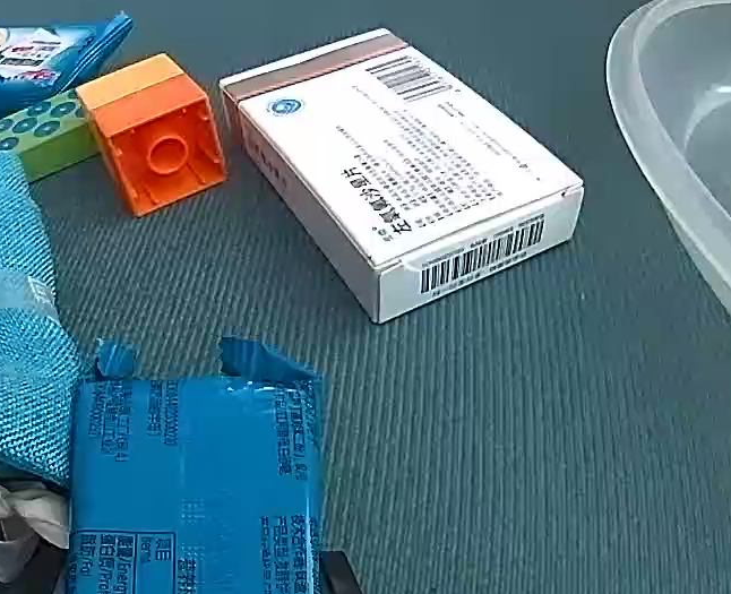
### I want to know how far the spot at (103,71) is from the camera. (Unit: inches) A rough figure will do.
Close to 11 in.

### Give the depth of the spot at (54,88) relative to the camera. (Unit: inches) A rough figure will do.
Depth: 9 in.

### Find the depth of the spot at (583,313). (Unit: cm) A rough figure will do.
Estimated at 17 cm.

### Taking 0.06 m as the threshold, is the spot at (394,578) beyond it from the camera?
Yes.

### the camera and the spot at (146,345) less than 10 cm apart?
No.

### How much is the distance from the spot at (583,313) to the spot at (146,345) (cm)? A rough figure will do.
Roughly 11 cm in a straight line.

